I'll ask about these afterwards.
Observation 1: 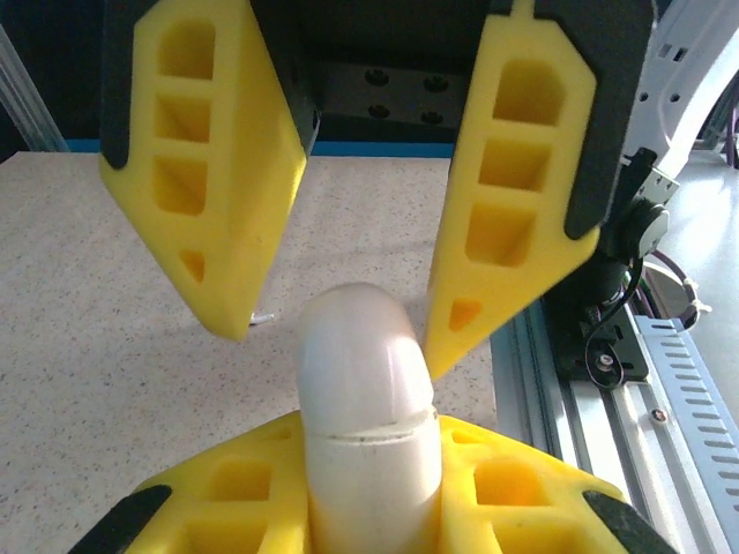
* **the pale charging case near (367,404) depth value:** 0.06 metres.
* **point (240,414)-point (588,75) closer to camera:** Point (588,75).
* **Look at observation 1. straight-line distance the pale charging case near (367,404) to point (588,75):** 0.06 metres.
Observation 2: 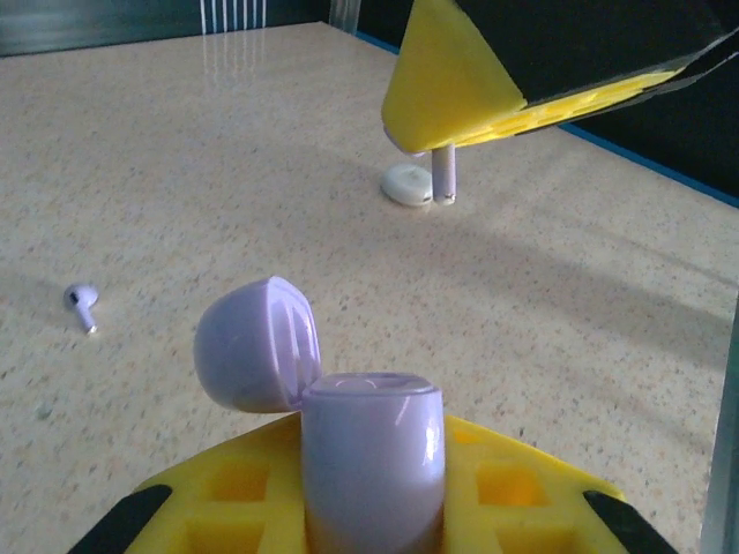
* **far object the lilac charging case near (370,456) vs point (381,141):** Point (381,141).
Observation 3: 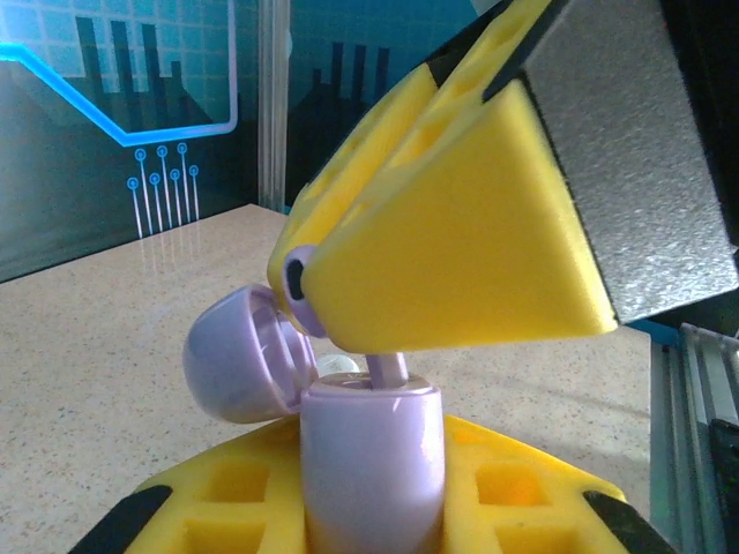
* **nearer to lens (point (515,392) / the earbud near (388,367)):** The earbud near (388,367).
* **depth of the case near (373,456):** 0.05 metres.
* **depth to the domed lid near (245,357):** 0.06 metres.
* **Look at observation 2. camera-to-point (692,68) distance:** 0.11 metres.
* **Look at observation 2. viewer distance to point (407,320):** 0.30 metres.
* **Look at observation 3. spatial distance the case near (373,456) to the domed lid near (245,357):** 0.02 metres.
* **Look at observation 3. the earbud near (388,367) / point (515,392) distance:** 0.43 metres.
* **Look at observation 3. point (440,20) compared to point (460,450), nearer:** Point (460,450).
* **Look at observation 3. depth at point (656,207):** 0.06 metres.
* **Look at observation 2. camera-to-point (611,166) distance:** 0.55 metres.
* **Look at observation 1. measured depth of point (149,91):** 0.08 metres.
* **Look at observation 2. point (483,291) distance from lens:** 0.34 metres.
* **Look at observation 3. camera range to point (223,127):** 0.77 metres.
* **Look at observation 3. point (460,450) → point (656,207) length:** 0.05 metres.
